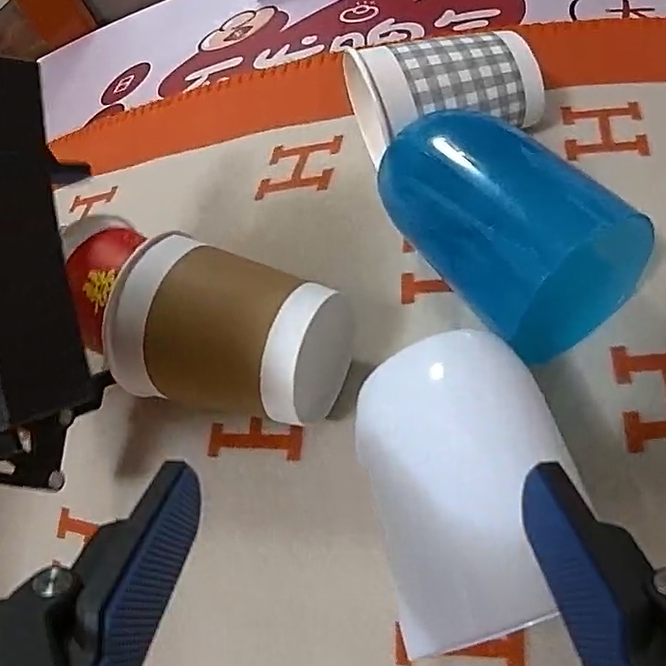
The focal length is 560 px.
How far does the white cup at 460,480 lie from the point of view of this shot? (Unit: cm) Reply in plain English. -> The distance between the lens and the white cup at 460,480 is 14.2 cm.
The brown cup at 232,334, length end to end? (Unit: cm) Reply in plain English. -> Tip to tip, the brown cup at 232,334 measures about 10.1 cm.
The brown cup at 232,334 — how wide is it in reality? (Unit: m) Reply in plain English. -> Width-wise, the brown cup at 232,334 comes in at 0.062 m.
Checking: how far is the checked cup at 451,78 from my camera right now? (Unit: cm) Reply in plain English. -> The checked cup at 451,78 is at a depth of 23.2 cm.
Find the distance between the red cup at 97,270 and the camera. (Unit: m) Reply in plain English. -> In camera coordinates, the red cup at 97,270 has a depth of 0.223 m.
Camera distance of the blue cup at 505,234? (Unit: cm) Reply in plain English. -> Seen from the camera, the blue cup at 505,234 lies at a depth of 18.0 cm.
